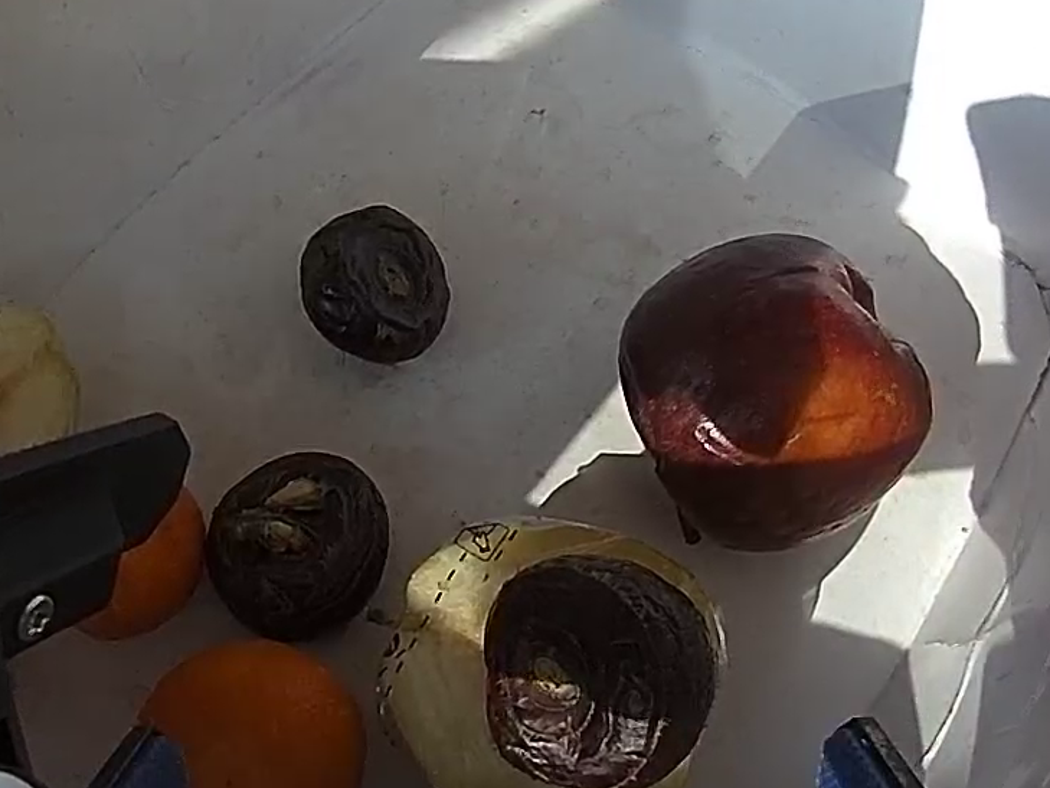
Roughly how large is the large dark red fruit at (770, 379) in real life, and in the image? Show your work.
Actual size ≈ 6.2 cm
Opposite edges: (708, 249), (841, 528)
Apparent size = √((841 − 708)² + (528 − 249)²) = 309 px
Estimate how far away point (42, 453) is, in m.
0.086
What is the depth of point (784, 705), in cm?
19.2
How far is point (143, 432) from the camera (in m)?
0.100
